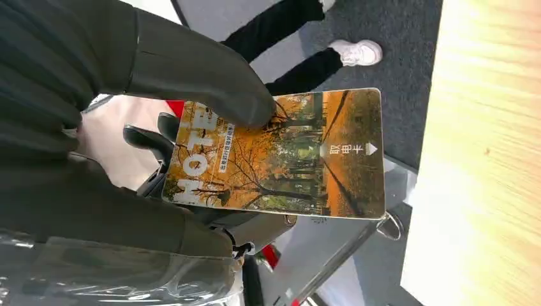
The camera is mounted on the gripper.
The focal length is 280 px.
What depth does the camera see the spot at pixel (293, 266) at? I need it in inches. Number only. 48.3
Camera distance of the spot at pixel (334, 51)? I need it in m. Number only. 1.214
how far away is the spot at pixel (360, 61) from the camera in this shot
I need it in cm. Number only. 119.0
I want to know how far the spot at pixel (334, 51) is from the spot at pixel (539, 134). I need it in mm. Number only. 1147
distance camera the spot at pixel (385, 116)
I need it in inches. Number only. 53.6
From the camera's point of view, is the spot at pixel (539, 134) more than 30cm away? No.
